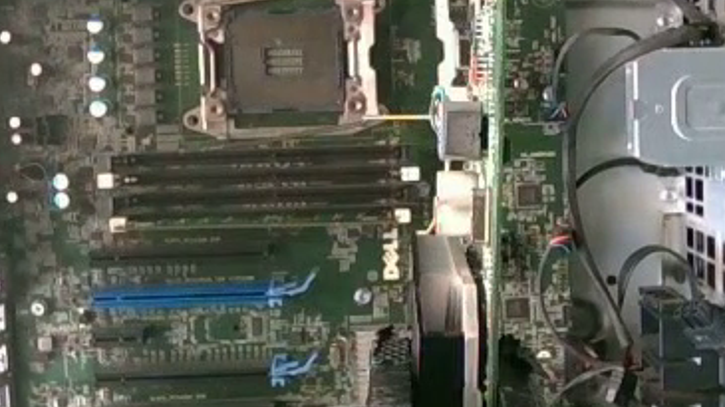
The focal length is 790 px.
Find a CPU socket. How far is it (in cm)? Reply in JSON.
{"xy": [287, 68], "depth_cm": 39.6}
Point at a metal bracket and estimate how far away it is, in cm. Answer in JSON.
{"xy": [706, 106], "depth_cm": 32.4}
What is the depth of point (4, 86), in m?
0.39
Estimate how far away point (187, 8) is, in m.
0.40
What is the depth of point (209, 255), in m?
0.40
